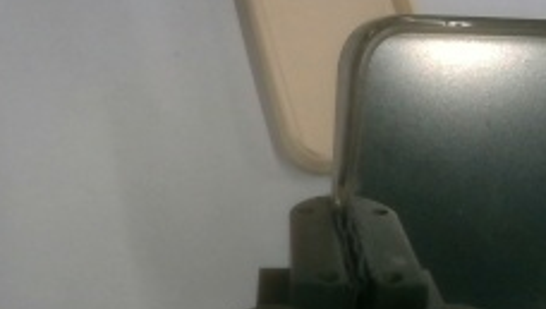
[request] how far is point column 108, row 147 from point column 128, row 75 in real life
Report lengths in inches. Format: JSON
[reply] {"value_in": 1.2}
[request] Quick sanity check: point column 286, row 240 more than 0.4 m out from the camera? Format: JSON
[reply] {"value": false}
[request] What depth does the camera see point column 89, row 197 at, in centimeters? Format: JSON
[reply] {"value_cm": 18.4}
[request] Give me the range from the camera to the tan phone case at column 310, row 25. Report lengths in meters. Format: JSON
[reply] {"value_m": 0.240}
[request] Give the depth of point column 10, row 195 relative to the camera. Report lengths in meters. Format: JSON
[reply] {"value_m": 0.178}
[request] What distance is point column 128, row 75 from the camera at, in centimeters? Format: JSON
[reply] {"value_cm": 20.8}
